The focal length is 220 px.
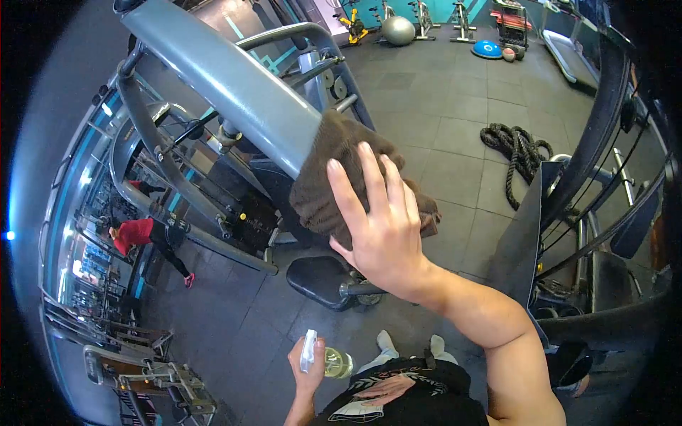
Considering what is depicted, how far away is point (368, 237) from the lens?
0.214 meters

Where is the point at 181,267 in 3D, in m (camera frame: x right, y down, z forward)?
(-2.031, 0.688, 2.110)

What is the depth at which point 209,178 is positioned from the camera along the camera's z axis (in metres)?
1.394

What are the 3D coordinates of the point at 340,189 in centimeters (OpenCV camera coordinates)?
(-0.4, -2.2, 20.8)

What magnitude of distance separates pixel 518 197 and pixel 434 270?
155.8 centimetres

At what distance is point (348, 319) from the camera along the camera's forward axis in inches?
53.70

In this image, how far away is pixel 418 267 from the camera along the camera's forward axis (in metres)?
0.233

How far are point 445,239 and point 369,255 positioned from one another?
1405 mm

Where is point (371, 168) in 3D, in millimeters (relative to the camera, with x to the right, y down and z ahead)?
(27, -45, 220)

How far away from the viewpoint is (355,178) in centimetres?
22.0

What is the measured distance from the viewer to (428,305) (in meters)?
0.228

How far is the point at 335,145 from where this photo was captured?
0.224m

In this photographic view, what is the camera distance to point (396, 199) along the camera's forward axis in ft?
0.741

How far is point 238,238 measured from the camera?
1.587m
